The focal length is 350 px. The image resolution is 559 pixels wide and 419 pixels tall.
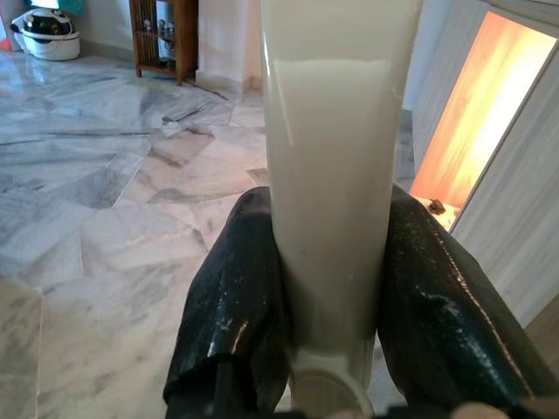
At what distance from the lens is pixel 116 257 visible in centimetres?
106.3

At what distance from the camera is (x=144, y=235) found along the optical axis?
1.156 m

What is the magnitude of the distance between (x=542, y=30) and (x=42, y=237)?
1.444 metres

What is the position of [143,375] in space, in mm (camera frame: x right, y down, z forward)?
(-314, 394, 816)

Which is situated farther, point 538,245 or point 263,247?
point 538,245

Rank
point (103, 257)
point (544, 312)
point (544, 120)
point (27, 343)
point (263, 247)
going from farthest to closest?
point (103, 257) → point (27, 343) → point (544, 120) → point (544, 312) → point (263, 247)

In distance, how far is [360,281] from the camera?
0.206 ft

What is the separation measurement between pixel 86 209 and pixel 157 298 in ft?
1.578

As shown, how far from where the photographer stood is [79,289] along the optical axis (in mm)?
957

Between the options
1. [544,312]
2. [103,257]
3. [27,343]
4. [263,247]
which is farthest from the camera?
[103,257]

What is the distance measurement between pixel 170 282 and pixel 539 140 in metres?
0.932

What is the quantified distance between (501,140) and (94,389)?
1063 mm

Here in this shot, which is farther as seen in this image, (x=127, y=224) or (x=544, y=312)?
(x=127, y=224)

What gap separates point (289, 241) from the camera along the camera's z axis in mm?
61

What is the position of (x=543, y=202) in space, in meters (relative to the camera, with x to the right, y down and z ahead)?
(0.420, -0.006, 0.561)

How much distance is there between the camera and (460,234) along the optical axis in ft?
2.797

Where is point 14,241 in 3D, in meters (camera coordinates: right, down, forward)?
(-0.799, 0.108, 1.065)

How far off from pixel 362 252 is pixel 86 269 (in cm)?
112.7

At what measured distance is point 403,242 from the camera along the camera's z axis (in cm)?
6.1

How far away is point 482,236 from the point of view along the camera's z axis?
2.409ft

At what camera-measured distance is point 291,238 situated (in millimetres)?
61

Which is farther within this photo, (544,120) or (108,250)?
(108,250)

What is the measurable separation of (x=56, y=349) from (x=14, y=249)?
38.9 centimetres
